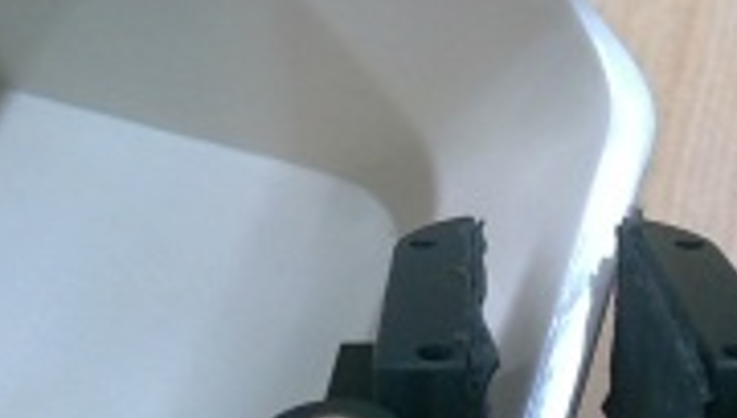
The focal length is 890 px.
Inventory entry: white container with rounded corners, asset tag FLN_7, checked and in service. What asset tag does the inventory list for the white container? The white container's asset tag is FLN_7.
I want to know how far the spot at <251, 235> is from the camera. Around 17.8 cm.
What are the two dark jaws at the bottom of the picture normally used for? Gripping and holding objects
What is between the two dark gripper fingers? The white container's rim
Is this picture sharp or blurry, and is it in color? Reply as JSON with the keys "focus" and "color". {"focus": "blurry", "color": true}
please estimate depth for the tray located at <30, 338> 17.6 cm, roughly.
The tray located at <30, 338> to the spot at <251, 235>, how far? Roughly 4.6 cm.
